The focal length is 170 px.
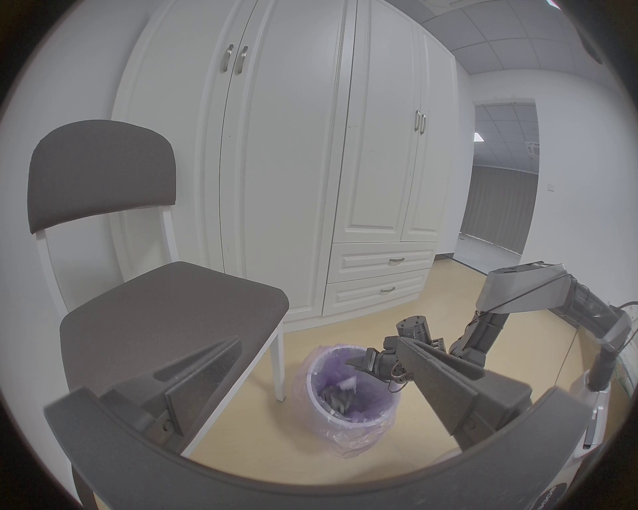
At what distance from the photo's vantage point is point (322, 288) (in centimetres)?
73.6

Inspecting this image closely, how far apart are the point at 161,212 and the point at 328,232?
54.3cm

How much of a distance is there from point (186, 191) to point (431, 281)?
5.971 feet

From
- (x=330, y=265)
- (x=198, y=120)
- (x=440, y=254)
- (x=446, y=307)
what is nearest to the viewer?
(x=198, y=120)

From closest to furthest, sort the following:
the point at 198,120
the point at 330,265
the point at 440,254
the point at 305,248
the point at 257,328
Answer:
the point at 257,328, the point at 198,120, the point at 305,248, the point at 330,265, the point at 440,254

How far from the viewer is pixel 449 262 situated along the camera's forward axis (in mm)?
2029

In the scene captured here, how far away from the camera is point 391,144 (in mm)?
605

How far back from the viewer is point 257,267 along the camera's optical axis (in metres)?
0.585

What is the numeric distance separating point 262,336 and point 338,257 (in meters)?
0.515

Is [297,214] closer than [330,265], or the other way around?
[297,214]

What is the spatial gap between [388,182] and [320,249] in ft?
1.344

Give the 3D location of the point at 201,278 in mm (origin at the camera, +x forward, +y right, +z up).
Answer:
(333, -259, -49)

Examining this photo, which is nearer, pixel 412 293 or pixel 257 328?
pixel 257 328

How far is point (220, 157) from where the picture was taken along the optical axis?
415mm

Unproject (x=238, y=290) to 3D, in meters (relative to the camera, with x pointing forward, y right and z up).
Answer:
(0.315, -0.158, -0.067)

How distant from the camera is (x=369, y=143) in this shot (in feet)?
1.866

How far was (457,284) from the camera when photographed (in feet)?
4.634

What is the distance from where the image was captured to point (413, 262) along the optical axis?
935mm

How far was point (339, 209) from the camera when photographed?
0.628 m

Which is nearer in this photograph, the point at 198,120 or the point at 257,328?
the point at 257,328

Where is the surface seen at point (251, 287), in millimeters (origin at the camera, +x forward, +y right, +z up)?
(333, -136, -64)

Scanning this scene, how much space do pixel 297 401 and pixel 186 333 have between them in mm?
308

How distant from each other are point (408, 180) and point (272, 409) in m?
1.054
